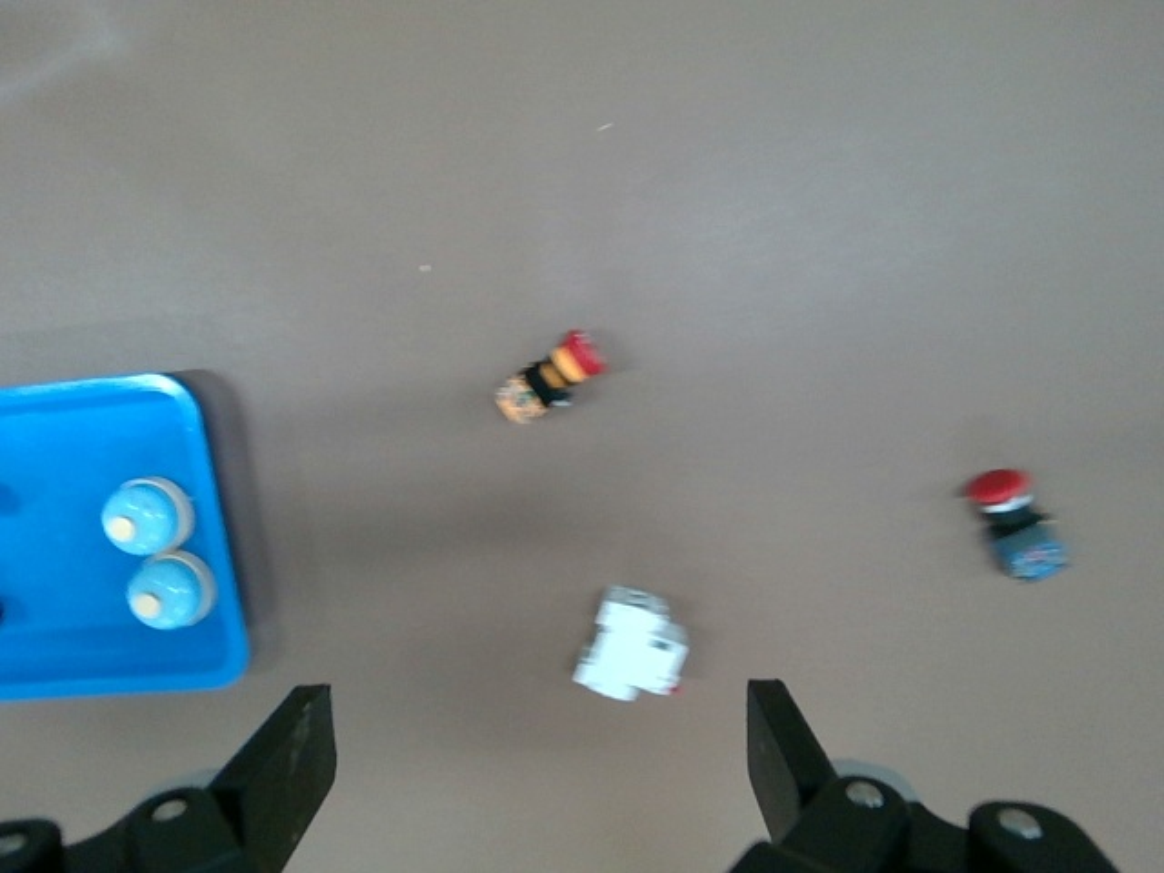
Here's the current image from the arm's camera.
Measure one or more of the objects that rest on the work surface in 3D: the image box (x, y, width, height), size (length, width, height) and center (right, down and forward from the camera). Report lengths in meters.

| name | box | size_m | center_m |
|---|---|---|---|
| white toy car | [573, 586, 116, 114] | [0.083, 0.073, 0.036] | [0.042, 0.160, 0.548] |

